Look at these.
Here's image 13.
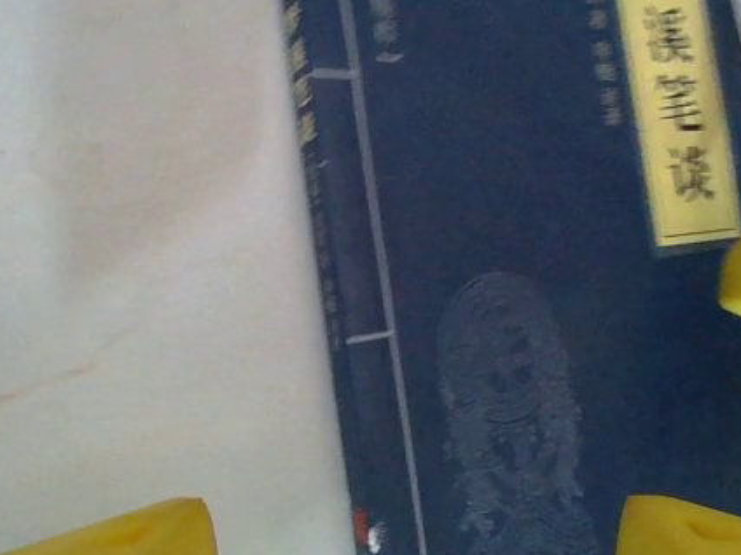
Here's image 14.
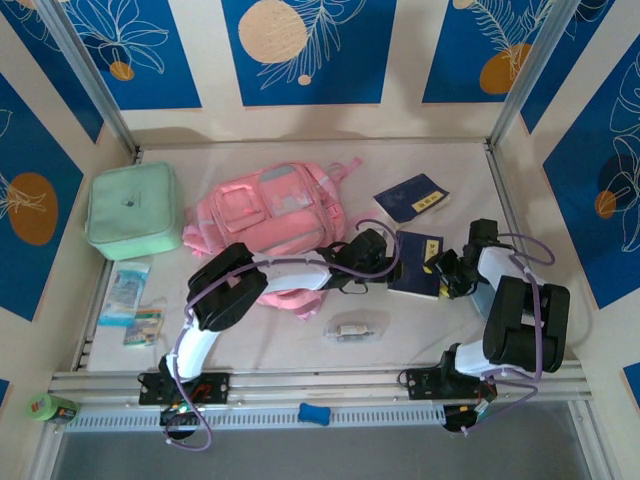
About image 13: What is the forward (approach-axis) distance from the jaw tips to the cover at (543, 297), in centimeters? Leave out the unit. 6.2
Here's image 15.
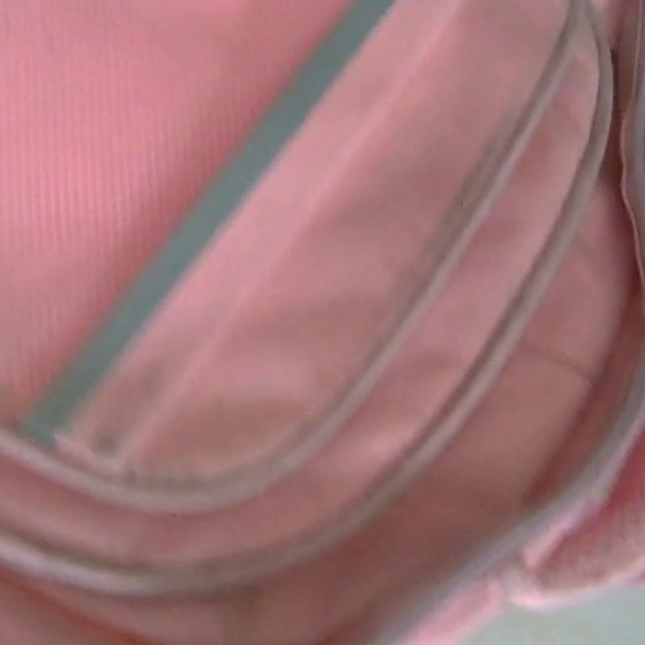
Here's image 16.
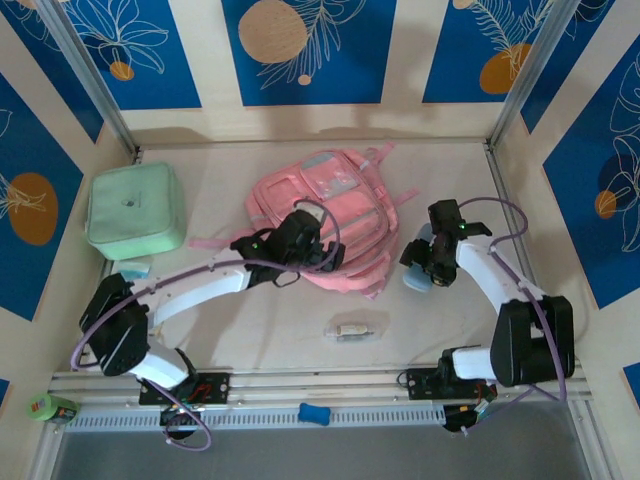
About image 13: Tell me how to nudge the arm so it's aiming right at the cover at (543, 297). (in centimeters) right: 2.8, up: 0.4
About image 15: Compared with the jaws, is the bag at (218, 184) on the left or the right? left
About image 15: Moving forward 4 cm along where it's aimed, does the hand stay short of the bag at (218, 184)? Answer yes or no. yes
